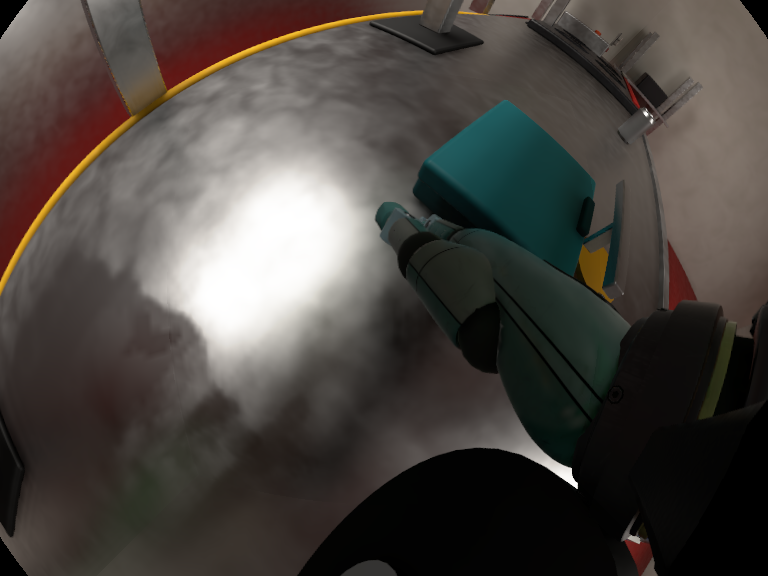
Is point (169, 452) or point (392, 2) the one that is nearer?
point (169, 452)

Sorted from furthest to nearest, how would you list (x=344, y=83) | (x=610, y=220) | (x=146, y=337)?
(x=610, y=220) → (x=344, y=83) → (x=146, y=337)

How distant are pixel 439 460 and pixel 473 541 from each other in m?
0.057

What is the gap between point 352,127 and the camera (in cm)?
29.8

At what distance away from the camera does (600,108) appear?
2.052 feet

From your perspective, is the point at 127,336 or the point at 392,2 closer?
the point at 127,336

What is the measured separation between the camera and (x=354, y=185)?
27.2 centimetres

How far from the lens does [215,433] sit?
0.583 ft

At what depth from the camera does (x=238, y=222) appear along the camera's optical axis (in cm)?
23.4

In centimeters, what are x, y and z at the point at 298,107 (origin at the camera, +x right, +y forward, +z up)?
(-11.1, 29.2, 23.4)

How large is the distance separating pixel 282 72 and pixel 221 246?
30.4 cm

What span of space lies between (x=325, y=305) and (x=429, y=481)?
0.532 feet

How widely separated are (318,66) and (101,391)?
0.514m

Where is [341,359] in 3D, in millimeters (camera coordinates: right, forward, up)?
(-35, 221, -59)

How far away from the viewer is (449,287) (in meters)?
0.097

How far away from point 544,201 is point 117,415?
0.449 meters

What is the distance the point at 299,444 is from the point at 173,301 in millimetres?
168

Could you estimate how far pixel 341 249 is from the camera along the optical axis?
249mm

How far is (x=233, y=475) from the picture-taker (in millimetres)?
170

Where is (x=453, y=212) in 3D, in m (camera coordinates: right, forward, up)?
(0.067, 0.255, 0.073)

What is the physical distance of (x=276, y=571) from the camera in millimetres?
144

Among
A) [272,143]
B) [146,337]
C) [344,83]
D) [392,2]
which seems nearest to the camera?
[146,337]

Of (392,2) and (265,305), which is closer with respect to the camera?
(265,305)
